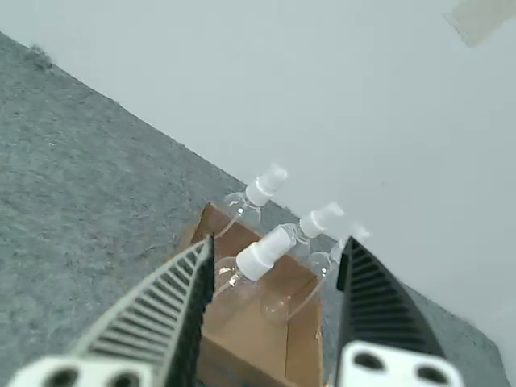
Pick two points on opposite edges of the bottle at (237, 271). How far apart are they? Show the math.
True size ≈ 3.7 cm
Opposite edges: (224, 258), (257, 291)
Size in the image = √((257 − 224)² + (291 − 258)²) = 47 px
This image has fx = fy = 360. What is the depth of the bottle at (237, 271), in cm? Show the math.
Depth = focal length × true size ÷ size in the image = 360 × 3.7 ÷ 47 = 28.3 cm
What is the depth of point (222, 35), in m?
0.462
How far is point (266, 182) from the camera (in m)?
0.330
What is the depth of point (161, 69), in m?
0.488
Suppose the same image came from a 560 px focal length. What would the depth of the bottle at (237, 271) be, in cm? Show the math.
Depth = focal length × true size ÷ size in the image = 560 × 3.7 ÷ 47 = 44.1 cm
